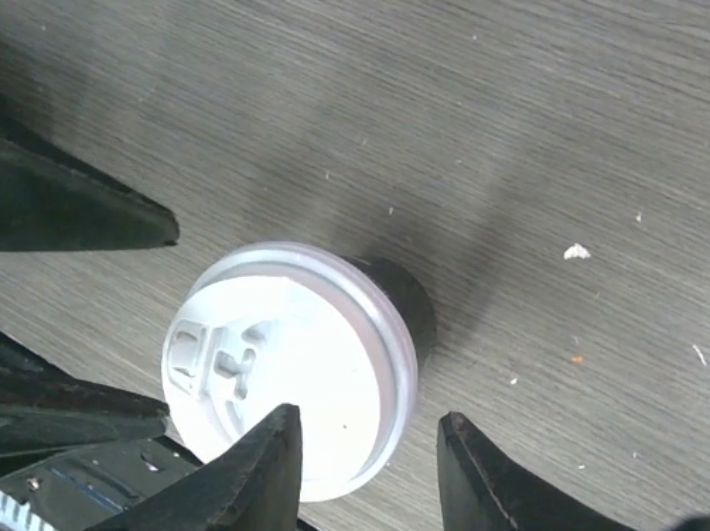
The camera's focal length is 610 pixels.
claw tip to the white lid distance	6 cm
